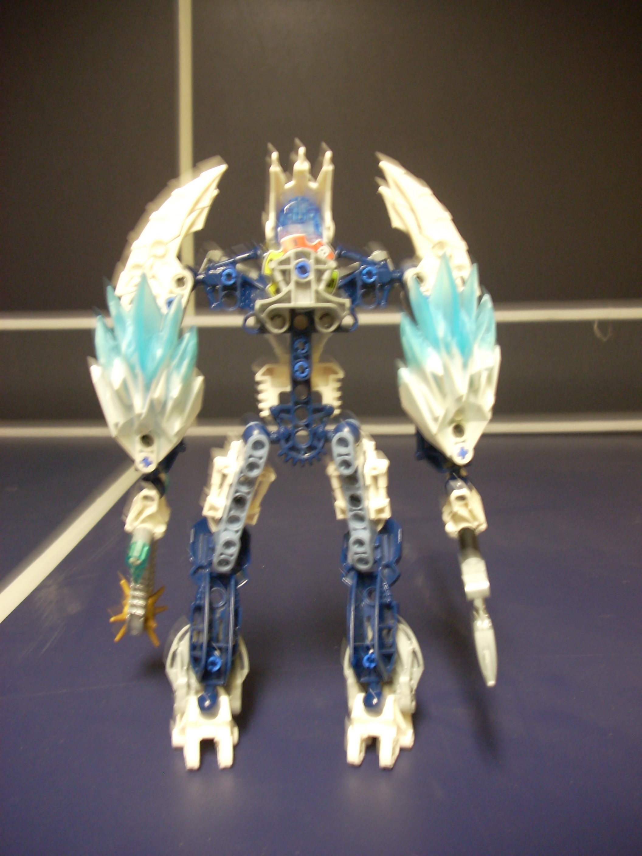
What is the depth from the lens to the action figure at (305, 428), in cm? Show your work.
Edges: (212, 158), (227, 767)
Physical size across the view ≈ 20.2 cm
Apparent size = √((227 - 212)² + (767 - 158)²) = 609 px
Focal length ≈ 910 px
Depth = focal length · physical size / apparent size = 910 · 20.2 / 609 = 30.2 cm
